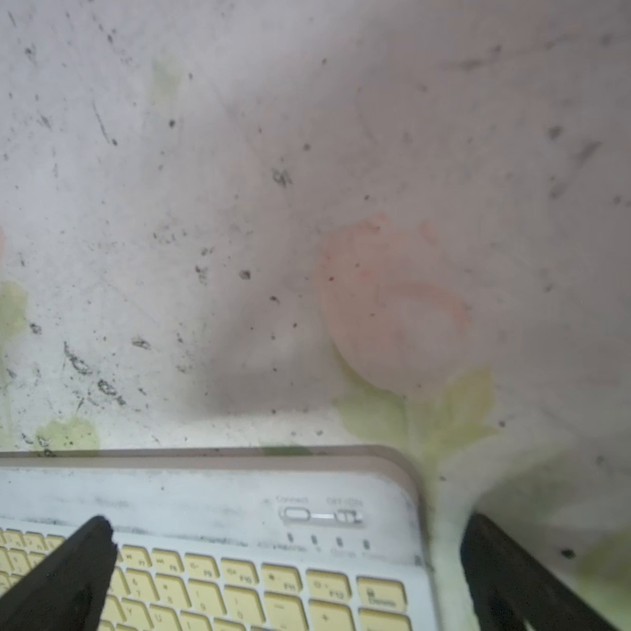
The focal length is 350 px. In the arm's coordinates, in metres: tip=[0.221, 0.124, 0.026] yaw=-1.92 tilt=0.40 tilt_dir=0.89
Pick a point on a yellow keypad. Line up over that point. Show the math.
Yellow keypad: pixel (205, 491)
Where the gripper would land: (307, 490)
Error right in the image ≈ -0.037 m
Error up in the image ≈ -0.012 m
Image right, in the arm's axes = (cos(yaw), sin(yaw)) = (cos(-1.92), sin(-1.92)) = (-0.342, -0.940)
Image up, in the arm's axes = (-sin(yaw), cos(yaw)) = (0.940, -0.342)
Move = error right · image right + error up · image up = -0.037 · (-0.342, -0.940) + (-0.012) · (0.940, -0.342) = (0.001, 0.039) m
Target = tip + move = (0.221, 0.124) + (0.001, 0.039) = (0.222, 0.163) m
Length of the move = √(0.001² + 0.039²) = 0.039 m
Already lined up (within 0.02 m)? 0.039 ≥ 0.02, so no
